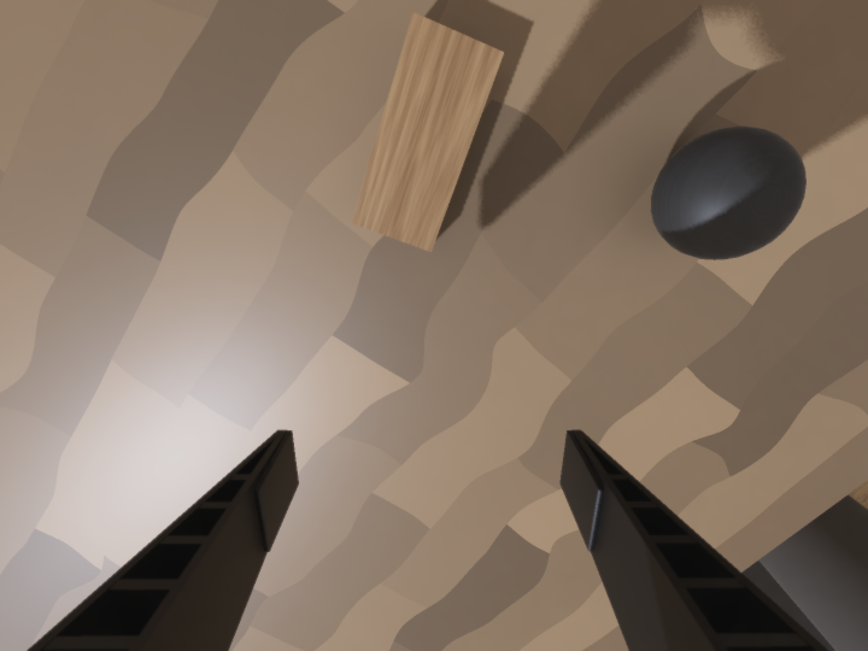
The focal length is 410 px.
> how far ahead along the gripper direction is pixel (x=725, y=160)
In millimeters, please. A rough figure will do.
40
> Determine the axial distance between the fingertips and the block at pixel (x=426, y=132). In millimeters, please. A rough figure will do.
61
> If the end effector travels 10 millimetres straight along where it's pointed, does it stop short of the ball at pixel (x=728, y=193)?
Yes.
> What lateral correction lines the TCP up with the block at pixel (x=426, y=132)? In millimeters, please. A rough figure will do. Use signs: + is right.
-1
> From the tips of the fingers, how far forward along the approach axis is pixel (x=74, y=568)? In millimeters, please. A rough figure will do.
78
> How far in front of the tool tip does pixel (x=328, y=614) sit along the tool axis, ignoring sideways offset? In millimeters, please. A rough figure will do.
78
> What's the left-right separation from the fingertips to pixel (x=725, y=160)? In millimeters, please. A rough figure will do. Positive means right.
88
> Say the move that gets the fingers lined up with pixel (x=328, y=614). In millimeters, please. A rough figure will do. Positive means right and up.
-59, -167
